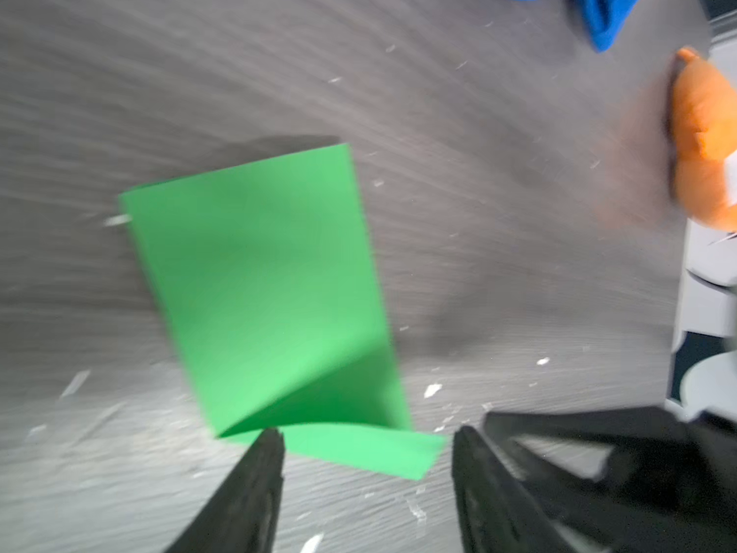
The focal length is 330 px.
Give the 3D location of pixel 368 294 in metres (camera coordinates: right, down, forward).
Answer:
(0.000, 0.009, 0.188)

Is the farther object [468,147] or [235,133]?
[468,147]

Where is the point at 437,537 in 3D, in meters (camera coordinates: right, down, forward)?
(0.048, 0.170, 0.240)

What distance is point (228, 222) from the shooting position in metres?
0.143

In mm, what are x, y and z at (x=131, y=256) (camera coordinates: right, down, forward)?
(-91, -7, 125)

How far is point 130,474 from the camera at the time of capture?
0.133 metres

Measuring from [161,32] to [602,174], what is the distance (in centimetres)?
38.8

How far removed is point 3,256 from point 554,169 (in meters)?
0.343

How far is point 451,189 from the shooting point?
0.217m

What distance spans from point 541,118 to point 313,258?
0.228 meters

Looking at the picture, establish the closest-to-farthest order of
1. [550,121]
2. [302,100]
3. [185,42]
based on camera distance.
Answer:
[185,42], [302,100], [550,121]

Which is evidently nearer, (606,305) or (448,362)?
(448,362)

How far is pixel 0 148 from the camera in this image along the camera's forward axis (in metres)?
0.102

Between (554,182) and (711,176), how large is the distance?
0.274 meters

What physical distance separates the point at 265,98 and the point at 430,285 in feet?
0.450

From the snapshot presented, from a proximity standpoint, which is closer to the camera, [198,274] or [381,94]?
[198,274]

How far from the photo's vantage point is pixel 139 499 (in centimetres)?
13.5

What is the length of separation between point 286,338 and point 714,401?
2.221ft

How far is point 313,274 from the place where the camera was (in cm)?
16.8

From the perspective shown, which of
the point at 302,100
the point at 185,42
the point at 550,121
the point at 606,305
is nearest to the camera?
the point at 185,42

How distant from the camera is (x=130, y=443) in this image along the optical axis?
0.431 ft

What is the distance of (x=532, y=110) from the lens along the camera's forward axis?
261mm

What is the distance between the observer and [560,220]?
0.298 metres
